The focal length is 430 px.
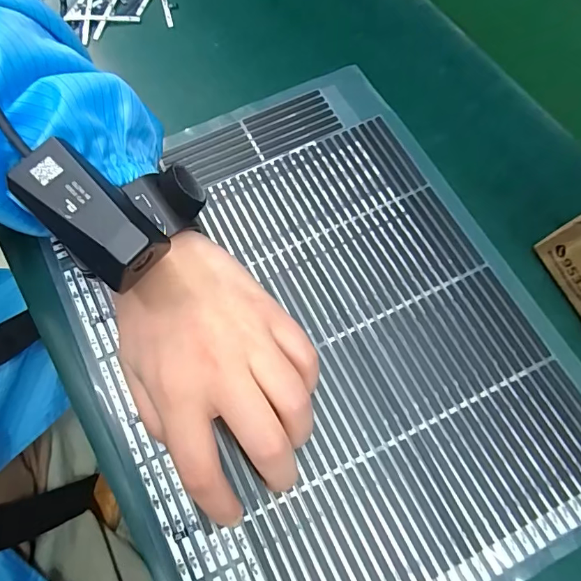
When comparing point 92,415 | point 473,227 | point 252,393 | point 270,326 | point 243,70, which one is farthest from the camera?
point 243,70

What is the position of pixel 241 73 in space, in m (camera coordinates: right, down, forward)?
(-0.038, -0.159, 0.314)

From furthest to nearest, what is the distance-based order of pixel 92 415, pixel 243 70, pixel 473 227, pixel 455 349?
pixel 243 70 > pixel 473 227 > pixel 455 349 > pixel 92 415

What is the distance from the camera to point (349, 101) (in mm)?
311

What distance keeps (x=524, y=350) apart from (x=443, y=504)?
0.098 metres

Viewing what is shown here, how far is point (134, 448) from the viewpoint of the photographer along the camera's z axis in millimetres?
221

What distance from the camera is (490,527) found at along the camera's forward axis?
22.5 centimetres

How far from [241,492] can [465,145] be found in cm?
26.1

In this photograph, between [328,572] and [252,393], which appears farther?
[328,572]

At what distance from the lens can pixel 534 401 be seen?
9.76 inches

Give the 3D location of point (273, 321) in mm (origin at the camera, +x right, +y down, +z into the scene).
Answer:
(-10, 15, 207)

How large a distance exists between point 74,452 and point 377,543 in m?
0.318

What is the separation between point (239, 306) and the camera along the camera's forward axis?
204 mm

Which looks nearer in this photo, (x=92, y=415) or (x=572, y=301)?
(x=92, y=415)

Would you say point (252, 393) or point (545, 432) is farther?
point (545, 432)

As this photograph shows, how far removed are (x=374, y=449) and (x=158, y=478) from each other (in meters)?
0.115

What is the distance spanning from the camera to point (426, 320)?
259 mm

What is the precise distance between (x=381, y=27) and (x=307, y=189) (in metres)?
0.153

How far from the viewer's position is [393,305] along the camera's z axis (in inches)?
10.23

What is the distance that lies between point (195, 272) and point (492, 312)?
17.5 centimetres

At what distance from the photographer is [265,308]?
0.209 m

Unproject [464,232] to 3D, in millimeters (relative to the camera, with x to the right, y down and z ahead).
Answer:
(106, -36, 280)

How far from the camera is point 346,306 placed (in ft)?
0.851
